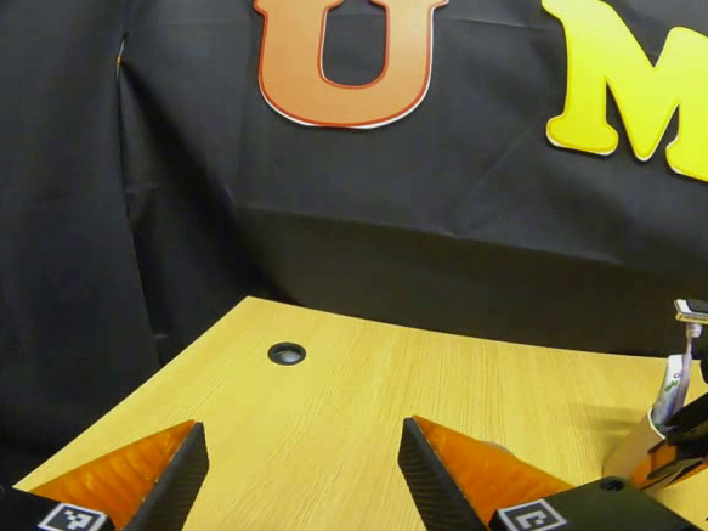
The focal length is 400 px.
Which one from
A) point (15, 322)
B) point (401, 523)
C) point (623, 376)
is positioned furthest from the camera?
point (15, 322)

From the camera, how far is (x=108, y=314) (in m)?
0.653

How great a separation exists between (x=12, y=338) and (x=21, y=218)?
0.879 ft

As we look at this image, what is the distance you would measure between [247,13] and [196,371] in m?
0.677

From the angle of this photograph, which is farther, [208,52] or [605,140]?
[208,52]

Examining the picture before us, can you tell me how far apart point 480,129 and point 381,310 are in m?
0.361

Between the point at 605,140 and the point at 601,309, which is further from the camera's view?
the point at 601,309

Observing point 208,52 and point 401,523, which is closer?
point 401,523

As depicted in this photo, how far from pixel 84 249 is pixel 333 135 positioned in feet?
1.657

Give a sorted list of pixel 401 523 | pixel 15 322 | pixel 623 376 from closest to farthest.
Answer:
1. pixel 401 523
2. pixel 623 376
3. pixel 15 322

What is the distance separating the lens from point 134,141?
1.933 ft

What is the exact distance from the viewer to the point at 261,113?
0.578 meters

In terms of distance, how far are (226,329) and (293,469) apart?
0.289 meters

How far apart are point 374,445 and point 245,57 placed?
67.5 centimetres

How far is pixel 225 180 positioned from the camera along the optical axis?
60.9cm

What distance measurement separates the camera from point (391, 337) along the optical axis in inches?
22.16

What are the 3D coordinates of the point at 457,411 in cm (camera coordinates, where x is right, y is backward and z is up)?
(12.1, -40.5, -18.7)

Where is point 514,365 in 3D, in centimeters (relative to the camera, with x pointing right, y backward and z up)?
(22.9, -50.1, -15.7)

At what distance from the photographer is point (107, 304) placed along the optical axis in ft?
2.126

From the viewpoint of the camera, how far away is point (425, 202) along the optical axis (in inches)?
22.36

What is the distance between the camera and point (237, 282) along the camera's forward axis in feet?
2.328

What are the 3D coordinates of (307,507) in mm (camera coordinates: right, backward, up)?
(-32, -264, -229)

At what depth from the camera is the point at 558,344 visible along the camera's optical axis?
58.1cm
